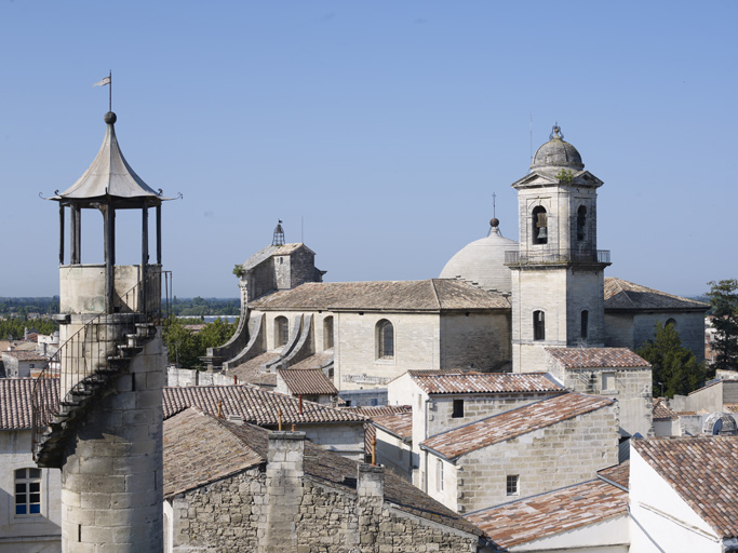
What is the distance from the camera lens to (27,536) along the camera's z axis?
22078 mm

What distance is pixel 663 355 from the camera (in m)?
45.1

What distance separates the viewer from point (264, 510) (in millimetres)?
16562

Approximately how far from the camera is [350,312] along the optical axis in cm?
5031

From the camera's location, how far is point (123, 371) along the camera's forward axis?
40.9 ft

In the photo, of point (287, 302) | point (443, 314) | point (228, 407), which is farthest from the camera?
point (287, 302)

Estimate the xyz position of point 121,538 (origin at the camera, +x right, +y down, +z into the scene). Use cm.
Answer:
(-318, 336, 1238)

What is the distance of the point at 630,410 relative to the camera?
28828 mm

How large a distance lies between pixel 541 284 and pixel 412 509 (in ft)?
91.9

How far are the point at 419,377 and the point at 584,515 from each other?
7628 mm

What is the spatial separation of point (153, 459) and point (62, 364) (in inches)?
67.8

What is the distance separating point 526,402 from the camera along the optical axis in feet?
86.4

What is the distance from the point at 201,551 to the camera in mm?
16312

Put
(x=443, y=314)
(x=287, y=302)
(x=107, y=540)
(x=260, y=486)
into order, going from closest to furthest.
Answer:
(x=107, y=540) → (x=260, y=486) → (x=443, y=314) → (x=287, y=302)

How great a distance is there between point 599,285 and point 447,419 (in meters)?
20.9

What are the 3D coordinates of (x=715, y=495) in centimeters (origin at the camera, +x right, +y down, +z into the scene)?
(662, 417, 1839)

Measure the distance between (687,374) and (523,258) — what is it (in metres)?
9.66

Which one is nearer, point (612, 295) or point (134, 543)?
point (134, 543)

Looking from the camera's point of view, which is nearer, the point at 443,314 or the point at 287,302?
the point at 443,314

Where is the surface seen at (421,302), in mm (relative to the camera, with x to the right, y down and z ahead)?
(2552, 1276, 46469)

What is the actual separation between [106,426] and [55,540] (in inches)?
444

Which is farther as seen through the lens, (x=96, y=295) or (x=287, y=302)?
(x=287, y=302)

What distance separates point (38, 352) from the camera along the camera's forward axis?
224 ft
